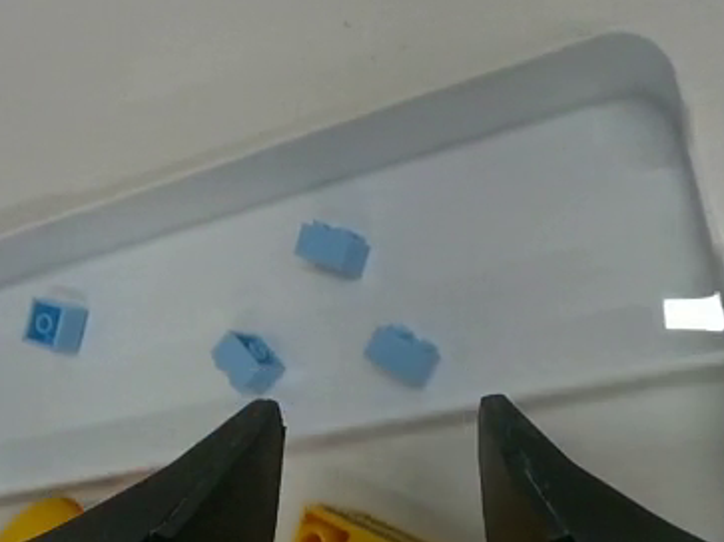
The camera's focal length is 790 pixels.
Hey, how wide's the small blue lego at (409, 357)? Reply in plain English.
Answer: About 0.013 m across.
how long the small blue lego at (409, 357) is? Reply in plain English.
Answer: Roughly 0.019 m.
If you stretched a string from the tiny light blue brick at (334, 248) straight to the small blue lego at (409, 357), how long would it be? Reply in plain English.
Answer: roughly 0.039 m
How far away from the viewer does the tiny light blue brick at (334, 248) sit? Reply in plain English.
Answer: About 0.226 m from the camera.
